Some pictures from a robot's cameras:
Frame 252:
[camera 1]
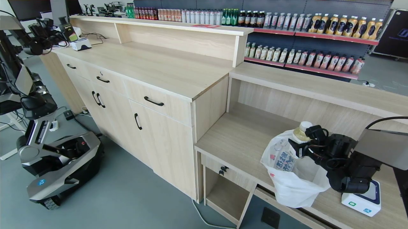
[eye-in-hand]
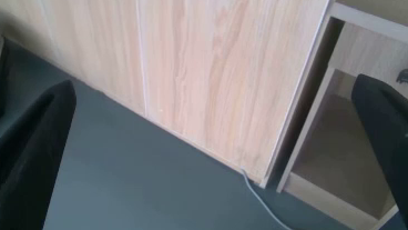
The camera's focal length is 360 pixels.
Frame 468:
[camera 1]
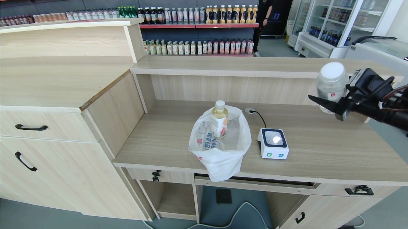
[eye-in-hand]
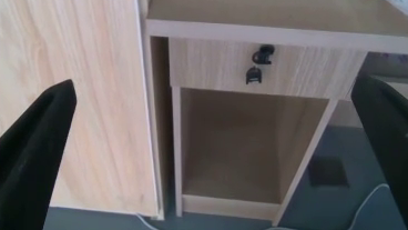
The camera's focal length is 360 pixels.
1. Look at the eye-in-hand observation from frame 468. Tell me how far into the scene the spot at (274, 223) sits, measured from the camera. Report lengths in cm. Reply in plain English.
Relative to the camera, the spot at (274, 223) sits at a depth of 103.4 cm.
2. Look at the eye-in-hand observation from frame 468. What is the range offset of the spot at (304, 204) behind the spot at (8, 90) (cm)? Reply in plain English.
The spot at (304, 204) sits deeper in the scene than the spot at (8, 90), by 47.5 cm.
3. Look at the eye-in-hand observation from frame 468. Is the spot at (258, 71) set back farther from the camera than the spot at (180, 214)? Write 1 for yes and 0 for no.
0
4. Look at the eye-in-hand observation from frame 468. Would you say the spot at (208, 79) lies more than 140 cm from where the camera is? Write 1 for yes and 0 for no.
0
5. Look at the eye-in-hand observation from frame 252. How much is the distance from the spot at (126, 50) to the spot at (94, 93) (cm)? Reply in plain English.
From the spot at (126, 50) to the spot at (94, 93) it is 38.8 cm.
